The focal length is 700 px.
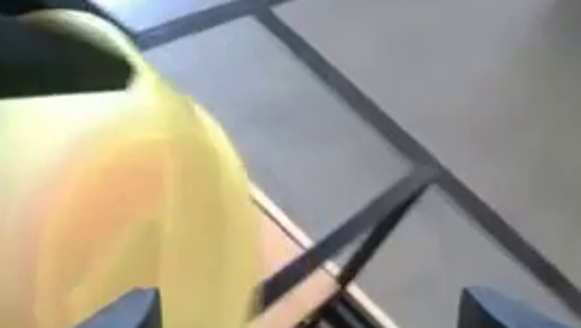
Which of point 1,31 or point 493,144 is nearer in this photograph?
point 1,31

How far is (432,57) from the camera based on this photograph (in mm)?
2239

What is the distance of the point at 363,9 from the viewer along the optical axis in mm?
2306

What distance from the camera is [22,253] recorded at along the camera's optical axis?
0.181 metres

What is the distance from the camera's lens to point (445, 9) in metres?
2.440

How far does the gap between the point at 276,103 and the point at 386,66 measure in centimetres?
42.9

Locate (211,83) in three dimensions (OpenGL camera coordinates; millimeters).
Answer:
(-211, 209, -1868)

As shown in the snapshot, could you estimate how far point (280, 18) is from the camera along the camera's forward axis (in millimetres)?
2151

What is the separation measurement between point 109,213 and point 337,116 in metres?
1.746

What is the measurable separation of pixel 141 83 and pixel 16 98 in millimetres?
35

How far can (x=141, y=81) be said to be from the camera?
0.624 ft

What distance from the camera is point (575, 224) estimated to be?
1.903m

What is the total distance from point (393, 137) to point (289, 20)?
506 millimetres

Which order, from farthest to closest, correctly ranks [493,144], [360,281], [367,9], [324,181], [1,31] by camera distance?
[367,9]
[493,144]
[324,181]
[360,281]
[1,31]

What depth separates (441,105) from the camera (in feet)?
6.856

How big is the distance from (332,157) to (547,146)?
69.7cm

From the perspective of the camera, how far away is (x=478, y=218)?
5.971 feet

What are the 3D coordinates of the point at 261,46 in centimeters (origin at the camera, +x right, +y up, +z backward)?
(-8.6, 33.1, -203.4)

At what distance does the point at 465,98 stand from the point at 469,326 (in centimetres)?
210.4

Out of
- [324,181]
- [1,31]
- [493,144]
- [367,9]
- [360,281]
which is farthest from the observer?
[367,9]

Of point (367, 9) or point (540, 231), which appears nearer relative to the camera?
point (540, 231)

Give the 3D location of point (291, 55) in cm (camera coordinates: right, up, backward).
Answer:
(0.0, 30.7, -204.4)
